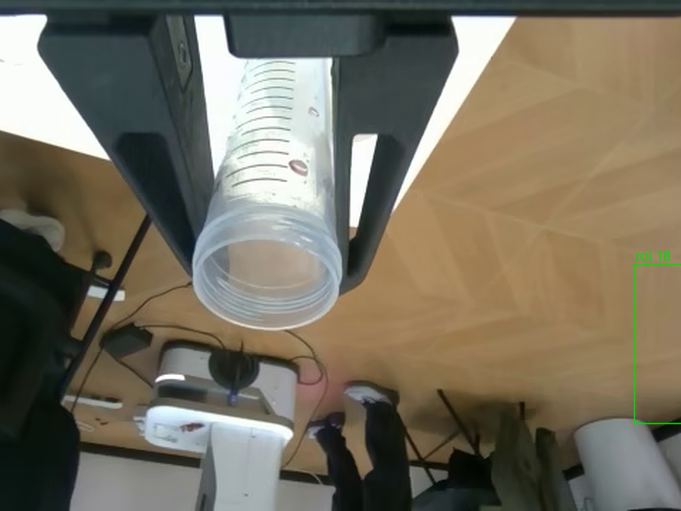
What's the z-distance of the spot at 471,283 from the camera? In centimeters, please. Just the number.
156
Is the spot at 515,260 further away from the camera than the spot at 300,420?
No.
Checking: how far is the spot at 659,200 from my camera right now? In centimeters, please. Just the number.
130
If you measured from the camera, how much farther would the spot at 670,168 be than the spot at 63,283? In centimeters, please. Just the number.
36
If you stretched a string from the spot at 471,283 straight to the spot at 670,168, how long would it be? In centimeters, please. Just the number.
62
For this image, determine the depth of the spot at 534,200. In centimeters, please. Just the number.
129
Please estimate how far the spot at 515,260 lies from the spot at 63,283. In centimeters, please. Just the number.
125
